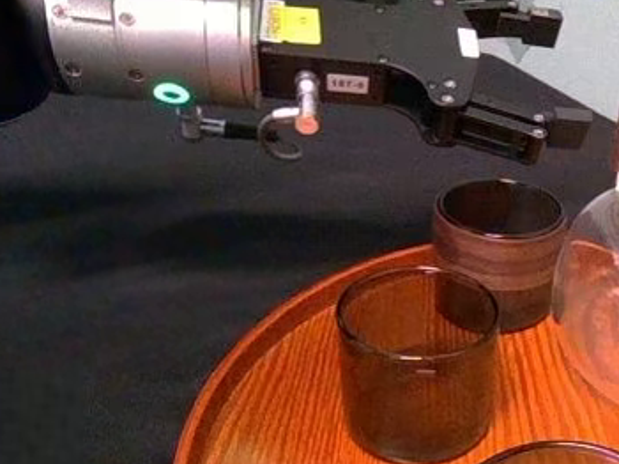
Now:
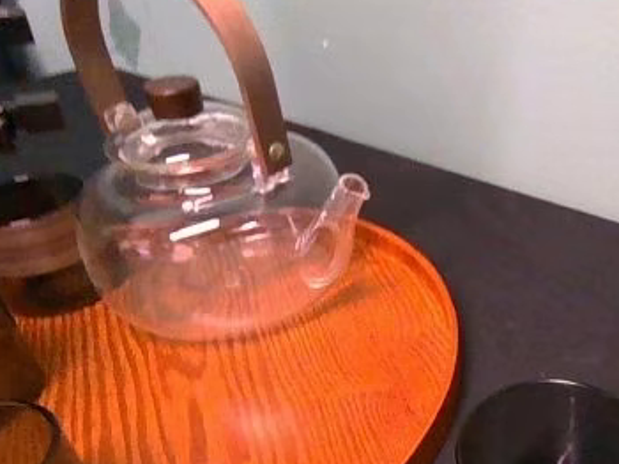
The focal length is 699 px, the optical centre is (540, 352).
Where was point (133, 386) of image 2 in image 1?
hidden
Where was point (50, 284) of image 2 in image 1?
[505, 301]
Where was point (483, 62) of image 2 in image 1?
out of view
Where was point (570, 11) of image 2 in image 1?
out of view
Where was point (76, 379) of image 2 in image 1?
[521, 424]
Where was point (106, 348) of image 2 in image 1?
[546, 392]
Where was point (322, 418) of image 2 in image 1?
out of view
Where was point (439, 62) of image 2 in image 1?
out of view
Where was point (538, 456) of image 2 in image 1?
out of view
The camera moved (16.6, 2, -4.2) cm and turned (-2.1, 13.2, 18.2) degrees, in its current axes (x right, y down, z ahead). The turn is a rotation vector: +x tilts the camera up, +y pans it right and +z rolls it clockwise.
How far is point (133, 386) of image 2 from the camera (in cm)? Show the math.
Same point in image 1: hidden, so can't triangulate
Depth ≈ 34.9 cm
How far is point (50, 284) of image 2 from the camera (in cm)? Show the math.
Same point in image 1: (505, 301)
Lens distortion: small
Corrected for the turn = (505, 301) rotated by (2.1, -13.2, -18.2) degrees = (322, 313)
Disparity in x = 322 - 50 = 272 px
Pixels from centre = 322 - 540 = -218 px
Depth = (focal length · move right - pixels from centre · move ahead) / disparity = (699 · 16.6 - (-218) · (-4.2)) / 272 = (11603.4 - 915.6) / 272 = 10687.8 / 272 = 39.3 cm
